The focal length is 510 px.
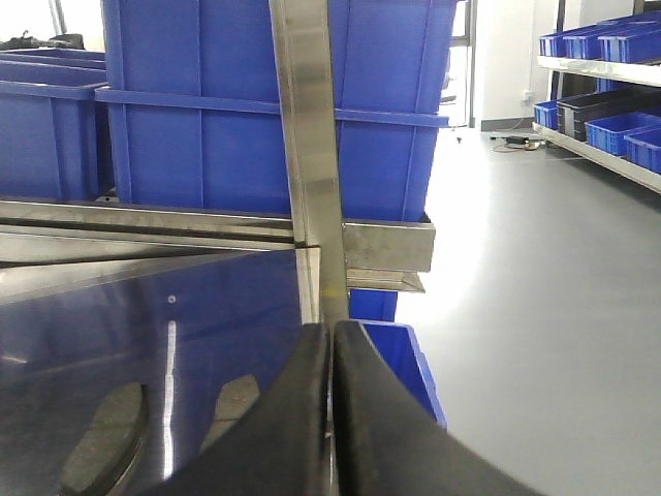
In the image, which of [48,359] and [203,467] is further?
[48,359]

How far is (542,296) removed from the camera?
2.194 m

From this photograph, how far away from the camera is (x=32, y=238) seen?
2.159 ft

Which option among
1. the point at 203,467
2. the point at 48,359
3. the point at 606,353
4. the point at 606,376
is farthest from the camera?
the point at 606,353

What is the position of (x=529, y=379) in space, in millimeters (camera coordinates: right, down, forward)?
(663, 485, 1696)

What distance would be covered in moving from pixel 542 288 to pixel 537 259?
311 mm

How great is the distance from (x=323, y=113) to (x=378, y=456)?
55.4 cm

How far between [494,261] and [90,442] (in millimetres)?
2415

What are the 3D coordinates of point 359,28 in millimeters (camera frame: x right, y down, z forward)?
(40, -262, 654)

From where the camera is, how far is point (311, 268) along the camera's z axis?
1.942 ft

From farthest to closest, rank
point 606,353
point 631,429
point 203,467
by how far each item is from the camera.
1. point 606,353
2. point 631,429
3. point 203,467

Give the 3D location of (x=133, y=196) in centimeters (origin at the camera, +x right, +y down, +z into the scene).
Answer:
(-27.8, -5.2, 73.1)

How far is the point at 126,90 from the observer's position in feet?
2.222

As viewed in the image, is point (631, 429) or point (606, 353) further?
point (606, 353)

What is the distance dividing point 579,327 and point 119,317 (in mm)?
1871

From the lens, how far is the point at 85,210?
0.684m

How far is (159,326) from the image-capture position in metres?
0.490

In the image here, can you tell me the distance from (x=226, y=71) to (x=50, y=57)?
1.877 ft

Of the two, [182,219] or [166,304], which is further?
[182,219]

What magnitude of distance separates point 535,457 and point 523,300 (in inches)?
34.66

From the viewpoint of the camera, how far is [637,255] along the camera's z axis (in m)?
2.477

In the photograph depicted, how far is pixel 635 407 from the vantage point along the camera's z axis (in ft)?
5.042

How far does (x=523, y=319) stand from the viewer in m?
2.028
